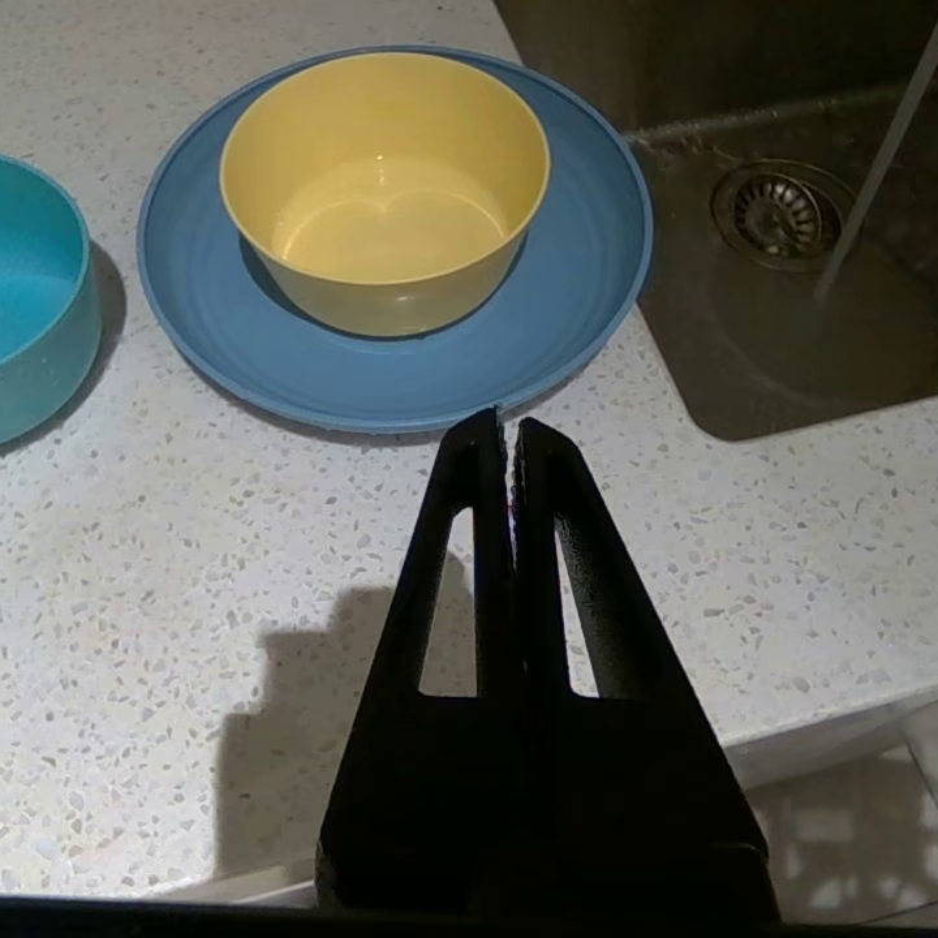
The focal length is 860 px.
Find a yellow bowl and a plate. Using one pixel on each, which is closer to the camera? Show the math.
Yellow bowl: pixel (383, 167), depth: about 37.8 cm
Plate: pixel (331, 379), depth: about 33.3 cm
Depths: 33.3 < 37.8
Closer: plate
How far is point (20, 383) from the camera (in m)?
0.294
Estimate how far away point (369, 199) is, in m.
0.377
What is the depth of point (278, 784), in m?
0.266
